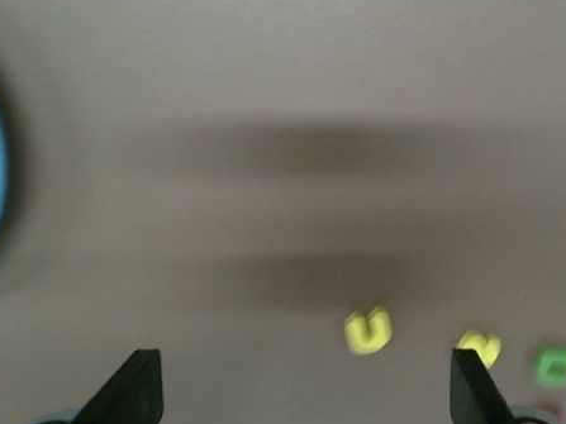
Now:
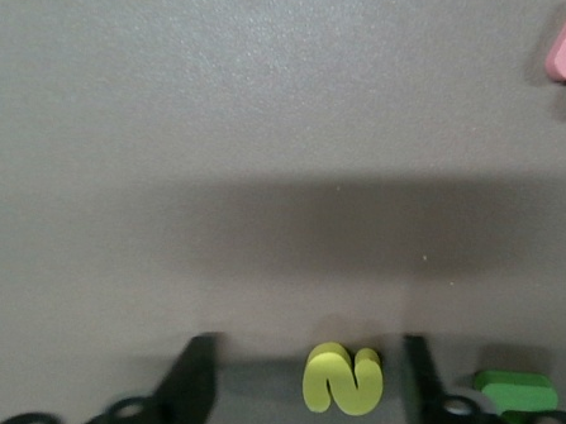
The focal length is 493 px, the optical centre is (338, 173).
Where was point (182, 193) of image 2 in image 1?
[409, 263]
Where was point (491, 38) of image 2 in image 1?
[565, 197]
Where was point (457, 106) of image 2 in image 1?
[545, 227]
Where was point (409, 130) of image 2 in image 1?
[522, 238]
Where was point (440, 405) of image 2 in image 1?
on the gripper
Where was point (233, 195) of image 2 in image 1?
[434, 265]
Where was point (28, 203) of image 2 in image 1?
[329, 266]
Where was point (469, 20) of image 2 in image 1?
[556, 189]
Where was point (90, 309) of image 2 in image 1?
[353, 318]
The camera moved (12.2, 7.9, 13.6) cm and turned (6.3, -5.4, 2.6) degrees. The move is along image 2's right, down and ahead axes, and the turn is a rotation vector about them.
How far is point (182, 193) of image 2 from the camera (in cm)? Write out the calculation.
Same point in image 1: (409, 263)
Lens distortion: small
Corrected for the turn = (409, 263) rotated by (-6.3, 5.4, -2.6) degrees = (465, 318)
Shift in x = 465 - 182 = 283 px
Pixels from centre = 465 - 338 = 127 px
Depth = (focal length · move right - pixels from centre · move ahead) / shift = (493 · 12.2 - 127 · 13.6) / 283 = (6014.6 - 1727.2) / 283 = 4287.4 / 283 = 15.1 cm
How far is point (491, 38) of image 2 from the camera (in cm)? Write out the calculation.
Same point in image 1: (565, 197)
Lens distortion: small
Corrected for the turn = (565, 197) rotated by (-6.3, 5.4, -2.6) degrees = (629, 242)
Shift in y = 242 - 38 = 204 px
Pixels from centre = 242 - 173 = 69 px
Depth = (focal length · move down - pixels from centre · move ahead) / shift = (493 · 7.9 - 69 · 13.6) / 204 = (3894.7 - 938.4) / 204 = 2956.3 / 204 = 14.5 cm
